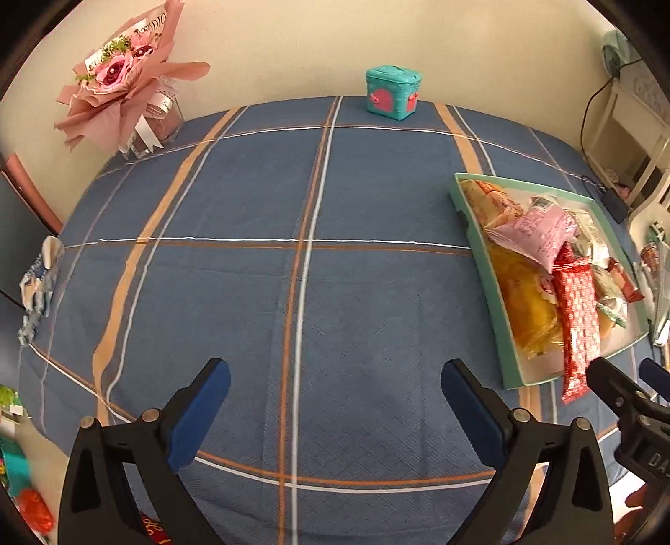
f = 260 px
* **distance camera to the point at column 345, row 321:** 20.8cm
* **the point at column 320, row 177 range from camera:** 29.0cm
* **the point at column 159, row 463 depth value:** 4.3cm
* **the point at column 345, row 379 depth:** 18.6cm
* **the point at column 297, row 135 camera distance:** 33.9cm
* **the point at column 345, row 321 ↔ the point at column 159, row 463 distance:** 17.5cm
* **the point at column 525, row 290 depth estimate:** 16.9cm
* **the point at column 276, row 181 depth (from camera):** 29.3cm
